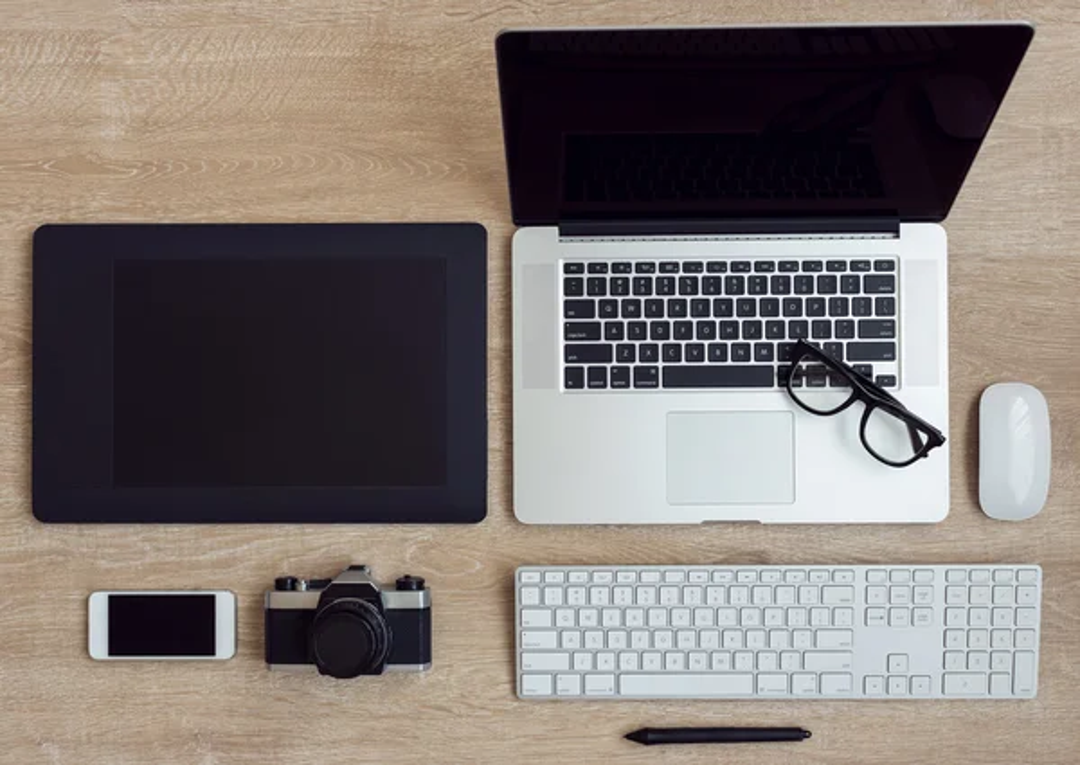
what length is the wireless keyboard located at (778,630)
16.7 inches

How long is the black stylus pen located at (717,735) in actual size?
5.9 inches

Quick check: width of the laptop?
16.1 inches

the depth at the laptop keyboard located at (724,323)?
47.0 inches

Depth estimate for the graphics tablet, please.
47.4 inches

Which one's longer overall, the film camera or the graphics tablet?
The graphics tablet

how far away is the laptop from the camera in this shot
47.1 inches

